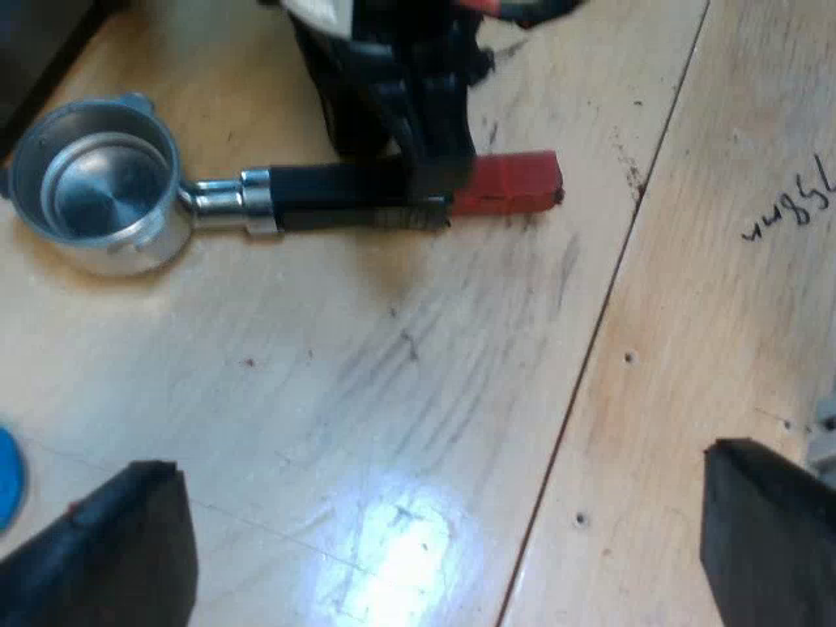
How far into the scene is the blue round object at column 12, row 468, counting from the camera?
27.1 cm
